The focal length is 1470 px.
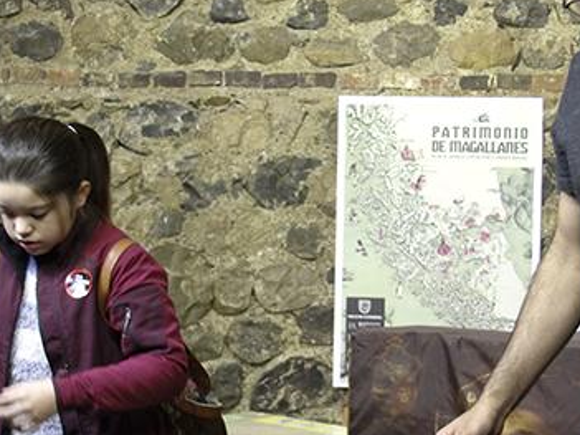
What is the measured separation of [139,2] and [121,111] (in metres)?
0.41

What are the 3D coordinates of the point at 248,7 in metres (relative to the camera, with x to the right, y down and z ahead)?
(-0.16, -0.79, 5.52)

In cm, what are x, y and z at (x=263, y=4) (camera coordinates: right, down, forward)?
(-10, -80, 553)

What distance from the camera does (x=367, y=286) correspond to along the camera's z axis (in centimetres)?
543

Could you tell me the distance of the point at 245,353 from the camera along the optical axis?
5580 mm

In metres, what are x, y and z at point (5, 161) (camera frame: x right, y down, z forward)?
(-0.53, -0.11, 2.74)

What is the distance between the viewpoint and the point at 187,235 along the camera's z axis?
218 inches

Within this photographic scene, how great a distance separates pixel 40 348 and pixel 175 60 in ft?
9.45

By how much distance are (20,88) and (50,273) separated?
270cm

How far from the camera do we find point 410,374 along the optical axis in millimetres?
3961

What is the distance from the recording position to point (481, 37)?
535 cm

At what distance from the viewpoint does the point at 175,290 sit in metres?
5.50

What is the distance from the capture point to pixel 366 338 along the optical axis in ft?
13.3

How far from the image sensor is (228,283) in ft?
18.3

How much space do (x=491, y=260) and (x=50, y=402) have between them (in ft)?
9.43

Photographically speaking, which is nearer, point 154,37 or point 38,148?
point 38,148

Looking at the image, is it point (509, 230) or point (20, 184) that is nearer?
point (20, 184)

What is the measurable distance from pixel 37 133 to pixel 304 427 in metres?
2.34

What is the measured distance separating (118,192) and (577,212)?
10.7ft

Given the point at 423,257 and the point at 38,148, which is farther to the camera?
the point at 423,257

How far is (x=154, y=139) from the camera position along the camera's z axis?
18.0ft
